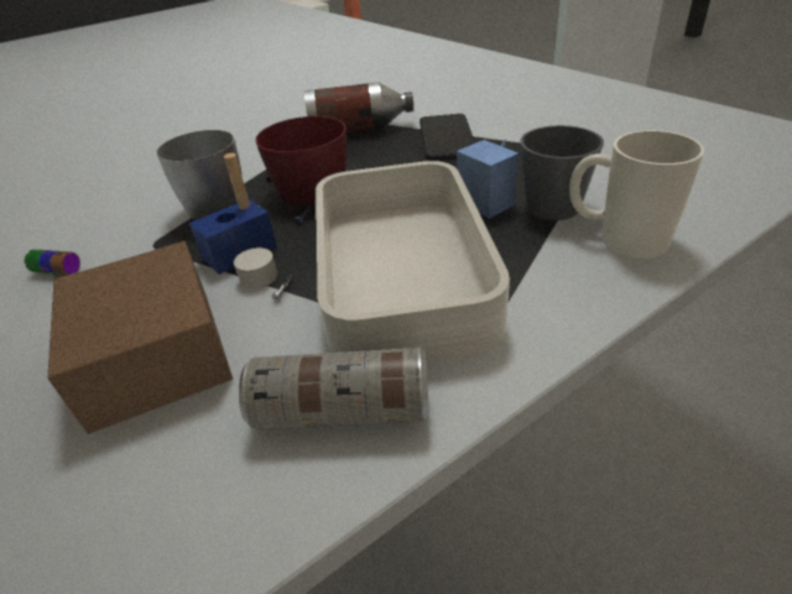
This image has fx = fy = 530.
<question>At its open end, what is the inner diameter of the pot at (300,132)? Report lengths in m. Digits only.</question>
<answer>0.109</answer>
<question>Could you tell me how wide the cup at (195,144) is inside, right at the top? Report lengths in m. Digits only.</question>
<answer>0.088</answer>
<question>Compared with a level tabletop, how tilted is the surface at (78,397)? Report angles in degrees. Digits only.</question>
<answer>90</answer>
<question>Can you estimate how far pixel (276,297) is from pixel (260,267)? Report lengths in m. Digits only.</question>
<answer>0.036</answer>
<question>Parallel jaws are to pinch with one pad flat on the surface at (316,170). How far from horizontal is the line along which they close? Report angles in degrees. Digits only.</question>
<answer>9</answer>
